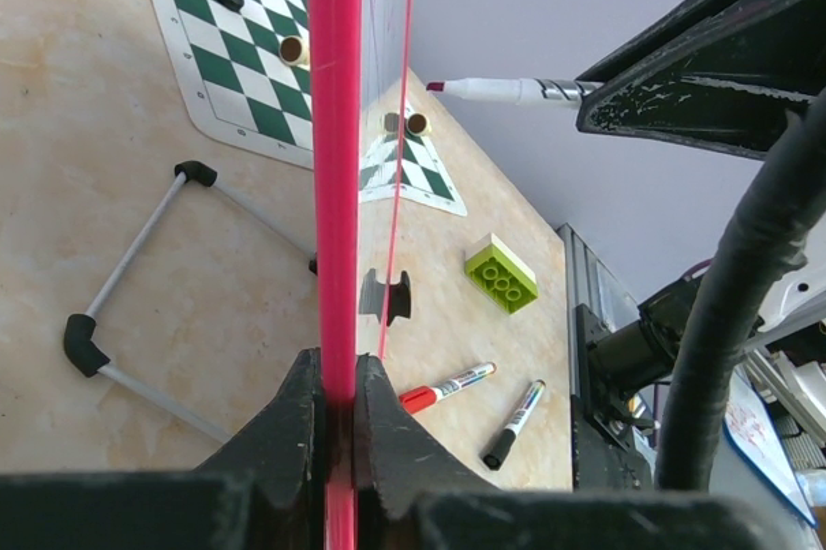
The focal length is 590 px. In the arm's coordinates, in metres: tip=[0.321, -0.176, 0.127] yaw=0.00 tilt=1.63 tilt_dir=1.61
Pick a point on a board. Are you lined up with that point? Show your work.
Board: pixel (246, 92)
Where the gripper would land, going straight down: (143, 521)
Error right in the image ≈ 0.000 m
Error up in the image ≈ 0.321 m
Image right, in the arm's axes = (cos(yaw), sin(yaw)) = (cos(0.00), sin(0.00)) = (1.000, 0.000)
Image up, in the arm's axes = (-sin(yaw), cos(yaw)) = (0.000, 1.000)
Move = error right · image right + error up · image up = 0.000 · (1.000, 0.000) + 0.321 · (0.000, 1.000) = (0.000, 0.321) m
Goal = tip + move = (0.321, -0.176) + (0.000, 0.321) = (0.321, 0.145) m
Length of the move = √(0.000² + 0.321²) = 0.321 m
Lined up (within 0.02 m)? 0.321 ≥ 0.02, so no
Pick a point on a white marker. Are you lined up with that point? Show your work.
White marker: pixel (527, 92)
Where the gripper would land, going straight down: (143, 521)
Error right in the image ≈ 0.049 m
Error up in the image ≈ 0.123 m
Image right, in the arm's axes = (cos(yaw), sin(yaw)) = (cos(0.00), sin(0.00)) = (1.000, 0.000)
Image up, in the arm's axes = (-sin(yaw), cos(yaw)) = (0.000, 1.000)
Move = error right · image right + error up · image up = 0.049 · (1.000, 0.000) + 0.123 · (0.000, 1.000) = (0.049, 0.123) m
Goal = tip + move = (0.321, -0.176) + (0.049, 0.123) = (0.370, -0.053) m
Length of the move = √(0.049² + 0.123²) = 0.132 m
Lined up (within 0.02 m)? 0.132 ≥ 0.02, so no
